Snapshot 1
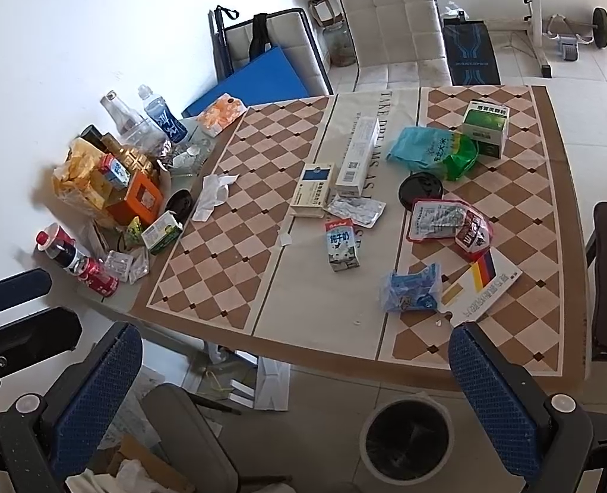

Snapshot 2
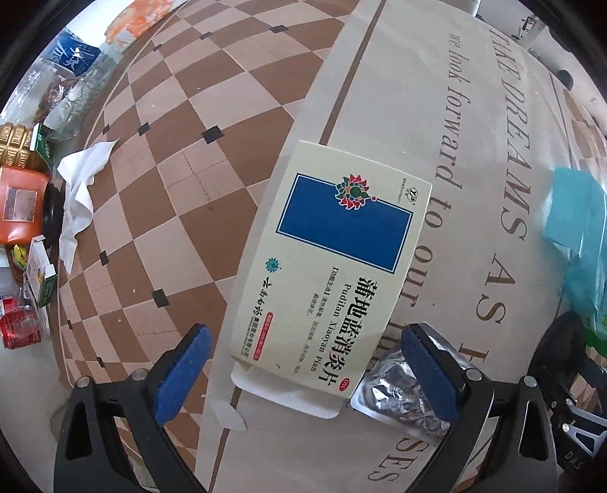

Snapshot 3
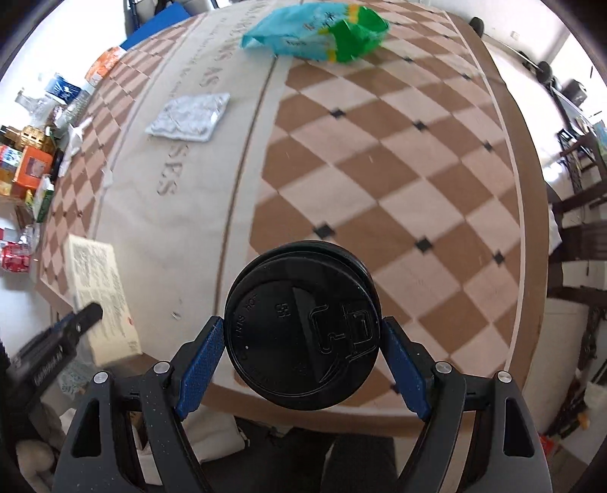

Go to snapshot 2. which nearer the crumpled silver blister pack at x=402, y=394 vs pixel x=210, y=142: The crumpled silver blister pack at x=402, y=394.
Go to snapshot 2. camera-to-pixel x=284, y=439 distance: 116 millimeters.
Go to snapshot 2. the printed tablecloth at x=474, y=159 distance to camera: 101 millimeters.
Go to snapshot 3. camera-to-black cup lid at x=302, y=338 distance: 106 millimeters.
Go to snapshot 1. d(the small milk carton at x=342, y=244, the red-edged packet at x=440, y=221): 169 millimeters.
